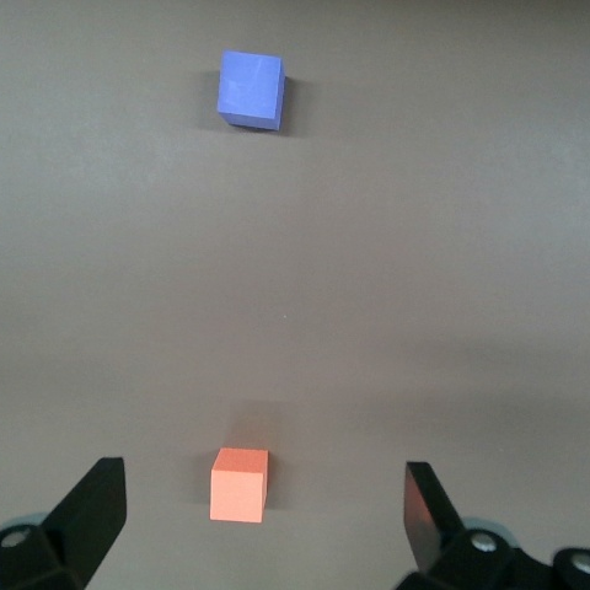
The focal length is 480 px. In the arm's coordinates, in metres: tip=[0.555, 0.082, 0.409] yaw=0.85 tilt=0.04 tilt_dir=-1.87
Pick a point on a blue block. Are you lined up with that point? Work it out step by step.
Blue block: pixel (252, 79)
Going straight down, the gripper lands at: (299, 301)
Gap right in the picture ≈ -0.044 m
Gap up in the picture ≈ 0.236 m
Picture right, in the arm's axes = (cos(yaw), sin(yaw)) = (cos(0.85), sin(0.85)) = (0.660, 0.751)
Picture up, in the arm's axes = (-sin(yaw), cos(yaw)) = (-0.751, 0.660)
Move = gap right × picture right + gap up × picture up = -0.044 × (0.660, 0.751) + 0.236 × (-0.751, 0.660) = (-0.206, 0.123) m
Target = tip + move = (0.555, 0.082) + (-0.206, 0.123) = (0.349, 0.205) m
Distance to move = √((-0.206)² + 0.123²) = 0.240 m
Lined up (within 0.02 m)? 0.240 ≥ 0.02, so no
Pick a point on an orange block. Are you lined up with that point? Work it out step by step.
Orange block: pixel (239, 478)
Going straight down, the gripper lands at: (299, 301)
Gap right in the picture ≈ -0.072 m
Gap up in the picture ≈ -0.199 m
Picture right, in the arm's axes = (cos(yaw), sin(yaw)) = (cos(0.85), sin(0.85)) = (0.660, 0.751)
Picture up, in the arm's axes = (-sin(yaw), cos(yaw)) = (-0.751, 0.660)
Move = gap right × picture right + gap up × picture up = -0.072 × (0.660, 0.751) + (-0.199) × (-0.751, 0.660) = (0.102, -0.185) m
Target = tip + move = (0.555, 0.082) + (0.102, -0.185) = (0.657, -0.103) m
Distance to move = √(0.102² + (-0.185)²) = 0.211 m
Lined up (within 0.02 m)? 0.211 ≥ 0.02, so no
